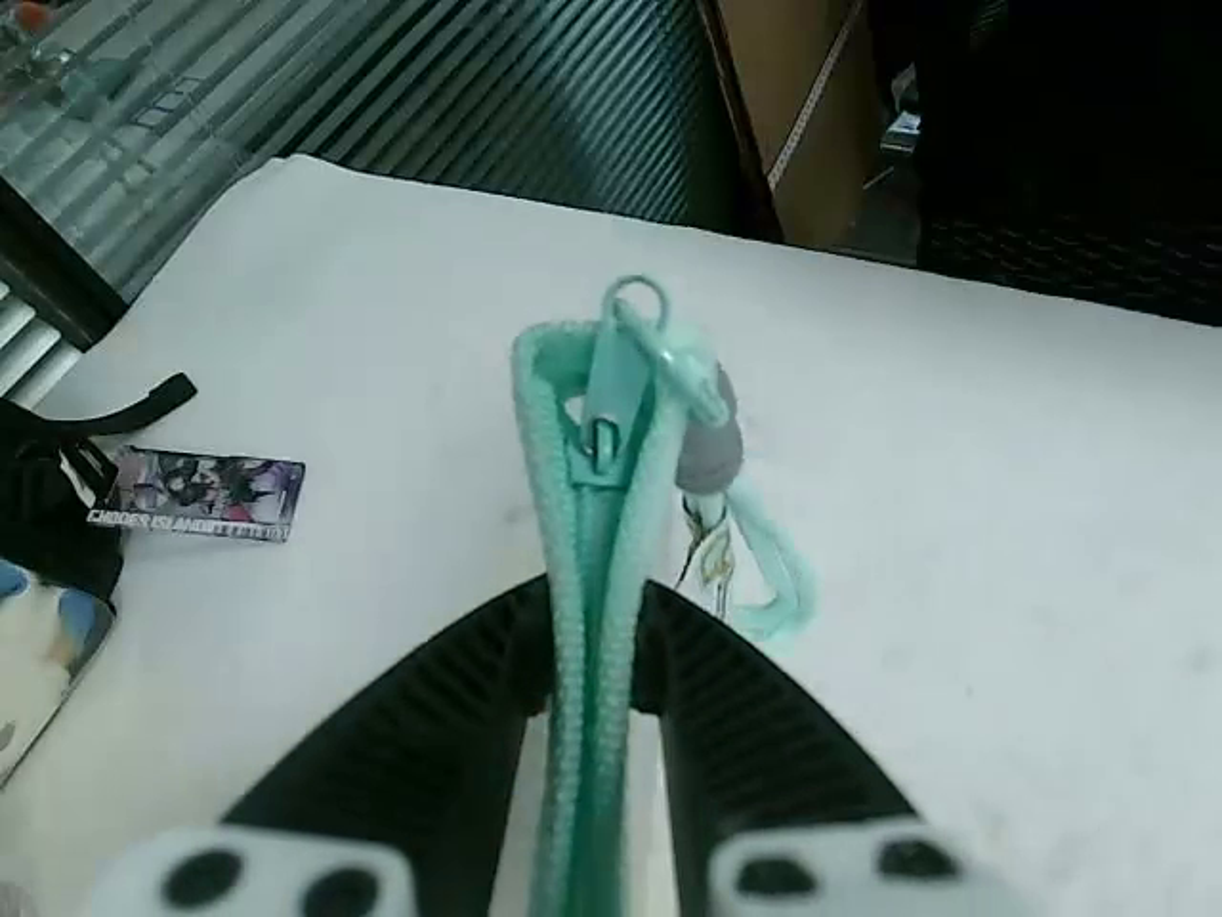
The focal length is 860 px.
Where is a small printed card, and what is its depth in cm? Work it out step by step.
Position in the image: (201, 493)
Edge pixels: (116, 486), (296, 502)
Size in the image = √((296 − 116)² + (502 − 486)²) = 181 px
True size ≈ 9.3 cm
Distance from the camera = focal length × true size / size in the image = 860 × 9.3 / 181 = 44.2 cm
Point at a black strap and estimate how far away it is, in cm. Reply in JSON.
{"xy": [105, 426], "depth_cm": 53.6}
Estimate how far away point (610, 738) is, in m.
0.123
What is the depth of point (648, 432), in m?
0.139
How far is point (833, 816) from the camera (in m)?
0.086
